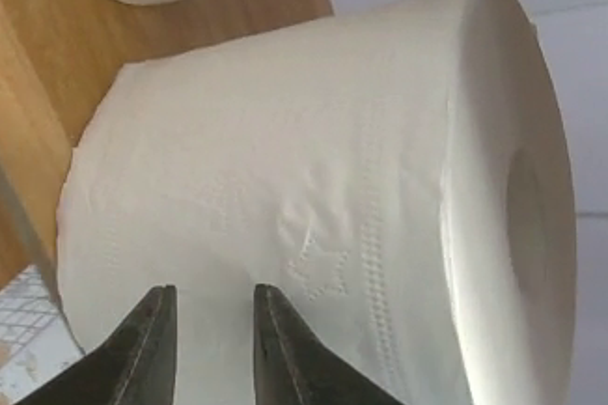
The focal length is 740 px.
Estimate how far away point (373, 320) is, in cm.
13.3
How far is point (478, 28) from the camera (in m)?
0.143
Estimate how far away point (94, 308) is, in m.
0.180
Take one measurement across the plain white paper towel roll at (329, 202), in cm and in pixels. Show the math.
Real size ≈ 13.5 cm
Endpoints: (60, 202), (573, 202)
Apparent size = 573 - 60 = 513 px
